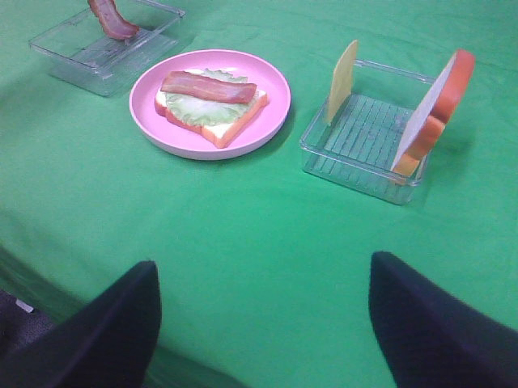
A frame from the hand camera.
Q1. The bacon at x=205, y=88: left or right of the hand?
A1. It's left for the bacon at x=205, y=88.

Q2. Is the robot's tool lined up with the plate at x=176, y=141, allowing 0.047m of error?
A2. No.

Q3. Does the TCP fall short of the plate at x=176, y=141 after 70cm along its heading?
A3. No.

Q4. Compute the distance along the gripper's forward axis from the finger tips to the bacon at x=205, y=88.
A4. 42.8cm along the approach axis.

